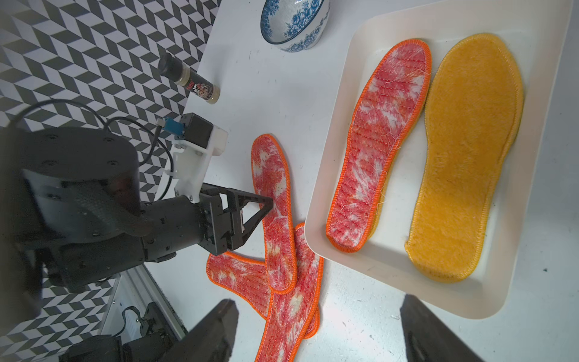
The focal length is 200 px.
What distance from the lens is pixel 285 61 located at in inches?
14.15

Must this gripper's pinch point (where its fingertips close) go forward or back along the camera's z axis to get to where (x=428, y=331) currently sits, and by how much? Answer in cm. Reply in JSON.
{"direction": "back", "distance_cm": 2.5}

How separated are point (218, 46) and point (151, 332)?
620 millimetres

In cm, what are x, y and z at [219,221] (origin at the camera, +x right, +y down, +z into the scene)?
(-9.6, 3.6, 23.4)

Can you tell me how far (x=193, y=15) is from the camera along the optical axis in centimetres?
51.9

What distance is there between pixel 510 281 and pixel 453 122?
0.460ft

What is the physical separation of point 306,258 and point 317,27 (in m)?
0.311

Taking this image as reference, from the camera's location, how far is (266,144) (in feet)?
1.121

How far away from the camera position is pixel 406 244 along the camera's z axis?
21.7 centimetres

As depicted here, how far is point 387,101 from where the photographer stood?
0.239 meters

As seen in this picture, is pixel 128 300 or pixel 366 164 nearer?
pixel 366 164

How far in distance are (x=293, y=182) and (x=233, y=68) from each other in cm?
29.8

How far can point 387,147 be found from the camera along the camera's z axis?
229 millimetres

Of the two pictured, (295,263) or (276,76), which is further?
(276,76)

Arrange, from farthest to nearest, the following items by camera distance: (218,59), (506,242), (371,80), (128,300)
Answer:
(128,300), (218,59), (371,80), (506,242)

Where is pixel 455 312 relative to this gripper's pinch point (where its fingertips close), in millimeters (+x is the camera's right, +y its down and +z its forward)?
(130, 48, 78)

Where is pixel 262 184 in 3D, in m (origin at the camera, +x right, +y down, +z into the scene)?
(-0.065, -0.007, 0.331)

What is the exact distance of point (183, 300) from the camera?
0.413 m

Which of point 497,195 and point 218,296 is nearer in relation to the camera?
point 497,195

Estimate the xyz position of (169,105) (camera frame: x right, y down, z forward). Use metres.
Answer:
(-0.361, -0.209, 0.545)

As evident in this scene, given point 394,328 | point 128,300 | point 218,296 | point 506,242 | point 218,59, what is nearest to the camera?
point 506,242

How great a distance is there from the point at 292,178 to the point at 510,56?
26.6 cm

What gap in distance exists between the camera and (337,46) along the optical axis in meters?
0.310

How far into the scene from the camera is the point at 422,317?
0.074 metres

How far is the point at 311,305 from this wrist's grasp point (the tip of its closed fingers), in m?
0.187

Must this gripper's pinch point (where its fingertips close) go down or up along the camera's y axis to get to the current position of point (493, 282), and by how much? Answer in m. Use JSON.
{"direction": "down", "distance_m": 0.025}

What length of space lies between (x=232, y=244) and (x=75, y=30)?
51.1cm
